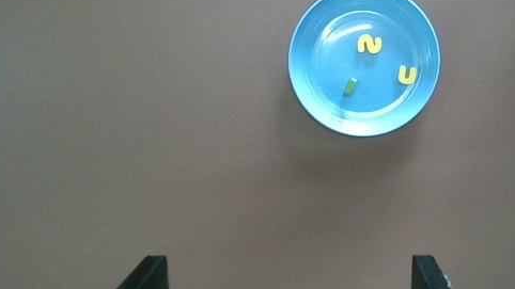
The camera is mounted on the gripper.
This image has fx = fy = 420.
### Width of the blue plate please. A rough figure will do. Tell me briefly.
Maybe 196mm.

### distance camera the blue plate
A rough figure will do. Tell me briefly.
Roughly 555mm.

